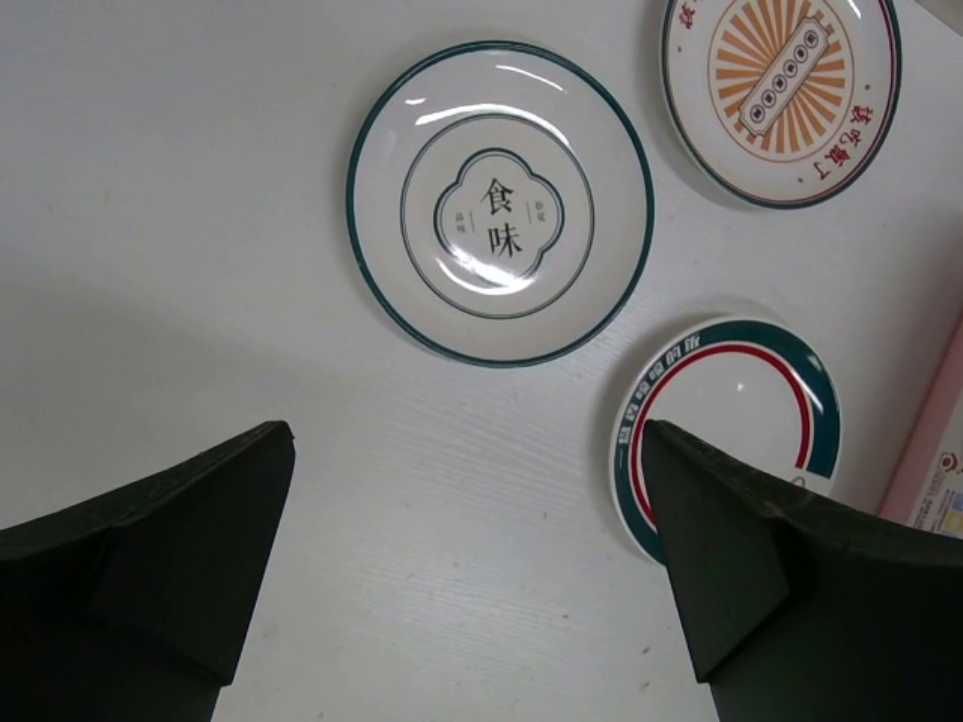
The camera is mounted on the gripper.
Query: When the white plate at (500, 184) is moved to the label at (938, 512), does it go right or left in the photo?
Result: right
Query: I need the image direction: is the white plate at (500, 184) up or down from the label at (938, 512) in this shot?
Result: up
